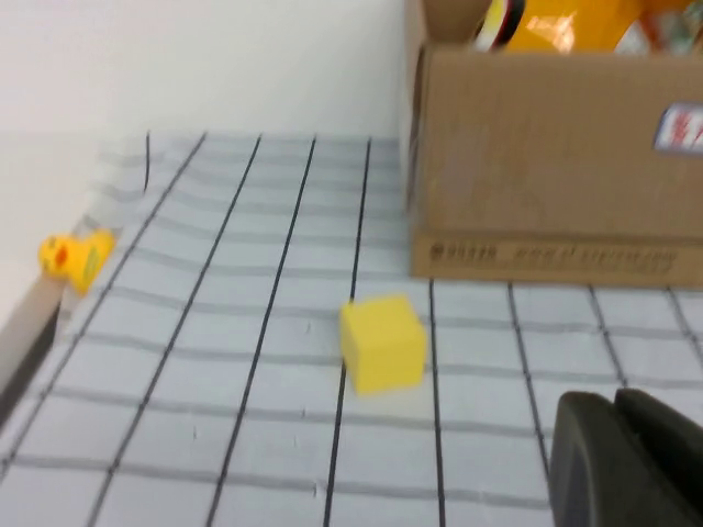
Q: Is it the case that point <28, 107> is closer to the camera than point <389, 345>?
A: nope
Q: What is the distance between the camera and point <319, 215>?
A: 496 millimeters
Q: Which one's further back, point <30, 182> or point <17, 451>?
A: point <30, 182>
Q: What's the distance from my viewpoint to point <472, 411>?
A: 338 millimeters
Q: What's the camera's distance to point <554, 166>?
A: 364 millimeters
